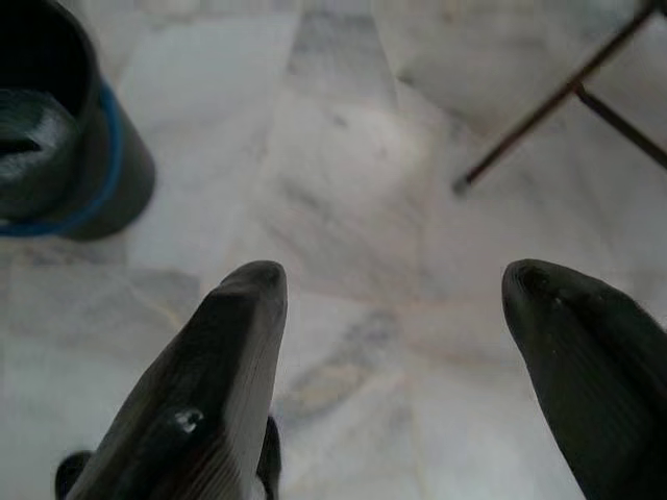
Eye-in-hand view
1. Now determine: pixel [263, 16] or pixel [384, 485], which is farther from the camera?
pixel [263, 16]
2. How far off is pixel [356, 114] from whoever took this picture (cm)?
83.7 centimetres
3. between pixel [543, 402] and pixel [584, 25] which is further from camera
pixel [584, 25]
4. the camera and pixel [275, 155] less than 110 centimetres apart? Yes or no?
yes
